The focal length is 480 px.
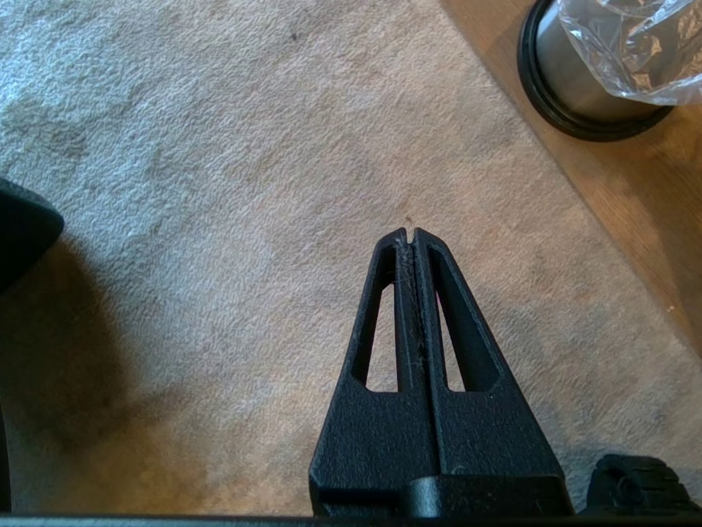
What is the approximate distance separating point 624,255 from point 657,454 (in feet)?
0.888

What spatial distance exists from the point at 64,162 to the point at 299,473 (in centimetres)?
52.3

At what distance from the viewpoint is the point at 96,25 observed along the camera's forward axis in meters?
0.661

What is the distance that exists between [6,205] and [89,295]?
0.182m

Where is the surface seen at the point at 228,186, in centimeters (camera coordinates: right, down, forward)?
(-16.3, -10.2, 65.0)

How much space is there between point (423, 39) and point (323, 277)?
34.7 cm

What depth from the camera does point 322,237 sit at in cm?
64.5

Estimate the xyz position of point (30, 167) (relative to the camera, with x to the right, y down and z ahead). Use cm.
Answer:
(-43.0, -12.9, 66.1)

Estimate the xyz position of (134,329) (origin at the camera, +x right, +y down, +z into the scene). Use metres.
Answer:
(-0.290, 0.088, 0.651)

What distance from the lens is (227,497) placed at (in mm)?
643

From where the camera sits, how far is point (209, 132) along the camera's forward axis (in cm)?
65.2

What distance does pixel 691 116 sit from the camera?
635mm

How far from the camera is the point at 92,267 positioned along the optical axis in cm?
65.5

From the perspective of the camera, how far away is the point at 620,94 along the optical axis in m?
0.379

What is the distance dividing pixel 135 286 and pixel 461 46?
1.778 ft

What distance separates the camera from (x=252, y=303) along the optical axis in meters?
0.646

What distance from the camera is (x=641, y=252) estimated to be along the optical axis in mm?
635

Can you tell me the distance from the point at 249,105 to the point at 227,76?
0.049 m
